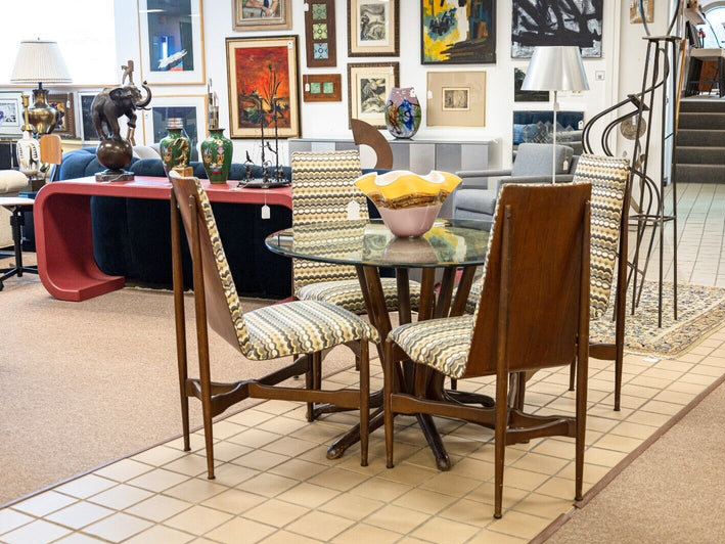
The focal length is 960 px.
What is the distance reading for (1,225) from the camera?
738 cm

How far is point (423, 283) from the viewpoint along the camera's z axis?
3.57 meters

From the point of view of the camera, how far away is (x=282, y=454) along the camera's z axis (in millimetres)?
3522

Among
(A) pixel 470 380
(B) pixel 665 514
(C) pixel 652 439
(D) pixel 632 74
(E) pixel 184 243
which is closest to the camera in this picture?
(B) pixel 665 514

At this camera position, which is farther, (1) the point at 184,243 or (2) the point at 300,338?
(1) the point at 184,243

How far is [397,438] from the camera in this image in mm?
3674

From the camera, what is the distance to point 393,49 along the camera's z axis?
9.28 m

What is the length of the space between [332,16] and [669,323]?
5.40 metres

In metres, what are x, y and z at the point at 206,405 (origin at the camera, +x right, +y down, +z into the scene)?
(-0.54, 0.46, 3.29)

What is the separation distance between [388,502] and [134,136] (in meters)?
8.09

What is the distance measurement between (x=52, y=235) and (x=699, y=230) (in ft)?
18.5

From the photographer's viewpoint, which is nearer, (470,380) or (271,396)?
(271,396)

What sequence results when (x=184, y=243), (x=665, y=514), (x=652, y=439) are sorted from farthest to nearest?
(x=184, y=243)
(x=652, y=439)
(x=665, y=514)

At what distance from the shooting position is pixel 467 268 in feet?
11.6

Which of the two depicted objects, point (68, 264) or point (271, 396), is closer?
point (271, 396)

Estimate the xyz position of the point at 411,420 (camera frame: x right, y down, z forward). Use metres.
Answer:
(0.20, 0.60, 3.86)

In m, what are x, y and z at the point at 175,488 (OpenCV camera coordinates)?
(-0.63, 0.73, 3.22)

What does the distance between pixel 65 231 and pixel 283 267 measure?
1602 millimetres

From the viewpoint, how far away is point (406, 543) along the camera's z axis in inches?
110

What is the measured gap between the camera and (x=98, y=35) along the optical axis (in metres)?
11.0

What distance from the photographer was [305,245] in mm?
3585

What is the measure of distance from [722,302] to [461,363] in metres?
3.46

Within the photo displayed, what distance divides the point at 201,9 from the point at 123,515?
799cm
